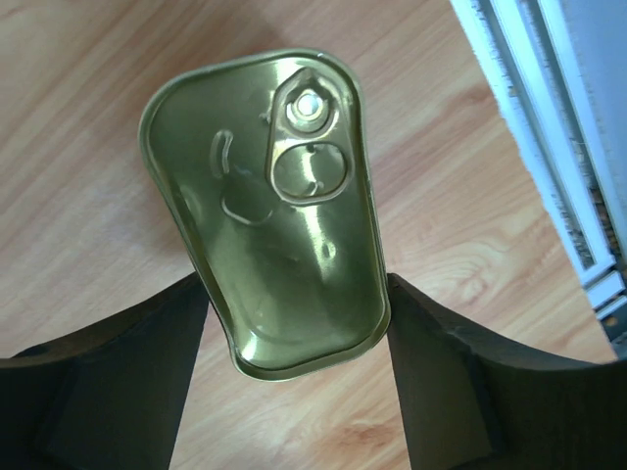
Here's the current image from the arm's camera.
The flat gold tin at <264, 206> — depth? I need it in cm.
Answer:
about 10.1 centimetres
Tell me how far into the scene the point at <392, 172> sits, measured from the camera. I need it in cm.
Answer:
about 16.1 centimetres
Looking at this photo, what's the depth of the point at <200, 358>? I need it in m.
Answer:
about 0.185 metres
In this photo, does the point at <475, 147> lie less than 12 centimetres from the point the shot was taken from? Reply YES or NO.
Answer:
NO
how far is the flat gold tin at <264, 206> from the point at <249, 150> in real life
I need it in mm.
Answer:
about 15 millimetres
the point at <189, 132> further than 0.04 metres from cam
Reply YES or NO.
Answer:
YES
